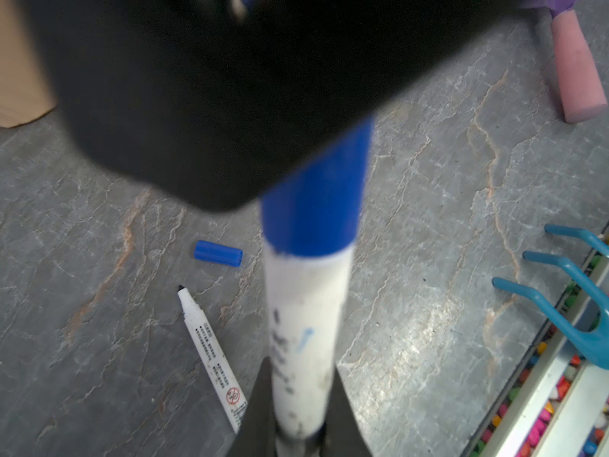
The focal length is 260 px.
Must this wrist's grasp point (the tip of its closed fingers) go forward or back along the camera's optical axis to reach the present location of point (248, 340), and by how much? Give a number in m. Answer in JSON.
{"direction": "forward", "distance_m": 0.090}

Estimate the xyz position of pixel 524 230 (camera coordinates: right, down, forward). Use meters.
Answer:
(0.180, 0.001, 0.221)

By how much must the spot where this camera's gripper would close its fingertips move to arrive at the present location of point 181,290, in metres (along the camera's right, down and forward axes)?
(-0.084, -0.008, 0.088)

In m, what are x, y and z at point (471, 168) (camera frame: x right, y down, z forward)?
(0.147, -0.049, 0.234)

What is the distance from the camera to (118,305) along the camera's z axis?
185 mm

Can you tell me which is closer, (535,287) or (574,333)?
(574,333)

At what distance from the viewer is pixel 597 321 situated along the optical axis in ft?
0.67

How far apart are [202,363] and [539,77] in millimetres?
395

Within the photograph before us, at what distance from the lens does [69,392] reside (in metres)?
0.17

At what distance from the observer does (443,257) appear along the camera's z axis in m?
0.21

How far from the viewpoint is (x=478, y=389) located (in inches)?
7.34

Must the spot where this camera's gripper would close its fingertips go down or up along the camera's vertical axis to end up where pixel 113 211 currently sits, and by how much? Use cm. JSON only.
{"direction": "up", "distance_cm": 6.3}

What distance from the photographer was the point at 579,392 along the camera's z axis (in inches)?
7.60

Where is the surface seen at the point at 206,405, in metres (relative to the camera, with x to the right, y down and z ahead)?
(-0.067, 0.112, 0.172)

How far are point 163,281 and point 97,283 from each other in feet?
0.16

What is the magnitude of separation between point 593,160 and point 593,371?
6.68 inches

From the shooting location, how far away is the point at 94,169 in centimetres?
21.3

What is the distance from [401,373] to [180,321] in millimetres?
161

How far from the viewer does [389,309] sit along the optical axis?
197 millimetres

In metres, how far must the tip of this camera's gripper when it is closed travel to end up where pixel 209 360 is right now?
0.10

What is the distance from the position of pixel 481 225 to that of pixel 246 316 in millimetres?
201

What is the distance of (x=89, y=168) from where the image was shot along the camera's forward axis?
0.697ft

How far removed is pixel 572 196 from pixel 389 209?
0.16 meters

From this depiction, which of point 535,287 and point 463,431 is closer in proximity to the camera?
point 463,431

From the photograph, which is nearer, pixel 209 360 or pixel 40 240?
pixel 209 360
